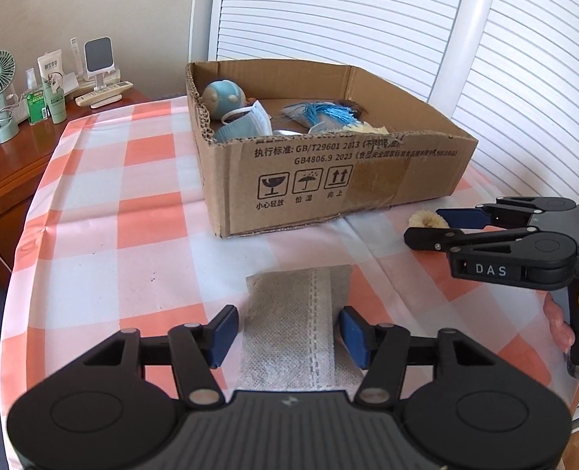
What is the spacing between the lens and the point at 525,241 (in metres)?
0.133

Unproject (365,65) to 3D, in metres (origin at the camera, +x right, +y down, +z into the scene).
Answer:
(0.159, -0.361, 0.522)

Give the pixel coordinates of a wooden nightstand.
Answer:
(17, 169)

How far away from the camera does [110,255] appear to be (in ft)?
0.587

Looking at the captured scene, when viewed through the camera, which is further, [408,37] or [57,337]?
[408,37]

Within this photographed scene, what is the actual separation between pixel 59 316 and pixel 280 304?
146 mm

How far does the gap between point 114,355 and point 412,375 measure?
0.507ft

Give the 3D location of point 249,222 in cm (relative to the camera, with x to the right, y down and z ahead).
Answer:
(-2.8, -0.9, 20.0)

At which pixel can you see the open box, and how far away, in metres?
[331,176], 0.197 metres

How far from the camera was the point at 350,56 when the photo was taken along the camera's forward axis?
1.759 ft

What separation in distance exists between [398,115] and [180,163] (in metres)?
0.271

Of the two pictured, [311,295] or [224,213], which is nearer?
[311,295]

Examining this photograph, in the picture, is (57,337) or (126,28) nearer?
(57,337)

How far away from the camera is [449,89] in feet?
1.304

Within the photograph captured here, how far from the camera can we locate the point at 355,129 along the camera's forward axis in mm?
295

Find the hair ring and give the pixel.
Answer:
(421,218)

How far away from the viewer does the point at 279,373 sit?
0.132m

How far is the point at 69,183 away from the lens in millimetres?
220

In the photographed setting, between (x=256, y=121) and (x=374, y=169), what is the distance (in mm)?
101

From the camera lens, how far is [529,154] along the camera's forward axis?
0.344 metres

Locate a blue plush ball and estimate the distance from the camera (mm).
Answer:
(223, 98), 274 mm
